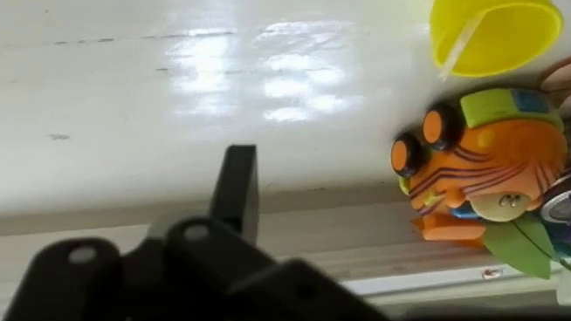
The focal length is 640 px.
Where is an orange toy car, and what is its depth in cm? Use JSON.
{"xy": [479, 166], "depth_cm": 38.8}
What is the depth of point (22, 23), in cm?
29.1
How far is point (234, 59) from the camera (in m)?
0.339
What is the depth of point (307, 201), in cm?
52.9
